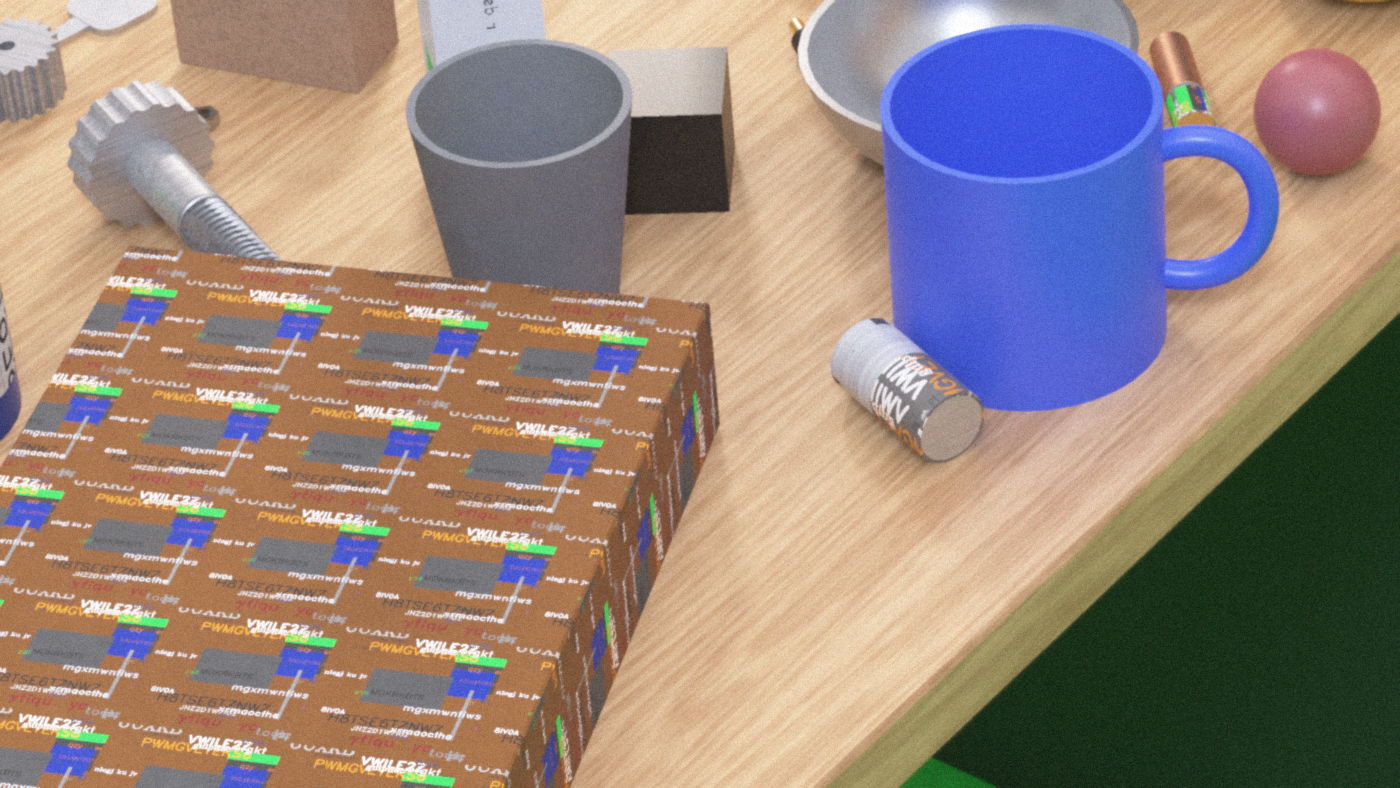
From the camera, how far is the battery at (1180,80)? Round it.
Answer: 1.8m
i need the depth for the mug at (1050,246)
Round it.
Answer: 1.6m
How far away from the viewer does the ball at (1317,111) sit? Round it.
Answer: 1.7m
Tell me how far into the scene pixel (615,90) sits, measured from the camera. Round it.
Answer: 1.7m
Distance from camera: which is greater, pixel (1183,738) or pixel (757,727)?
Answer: Pixel (1183,738)
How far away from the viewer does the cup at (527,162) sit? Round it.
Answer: 1.6m
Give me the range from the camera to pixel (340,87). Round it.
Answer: 1.8m
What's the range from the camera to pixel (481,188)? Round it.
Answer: 1.6m
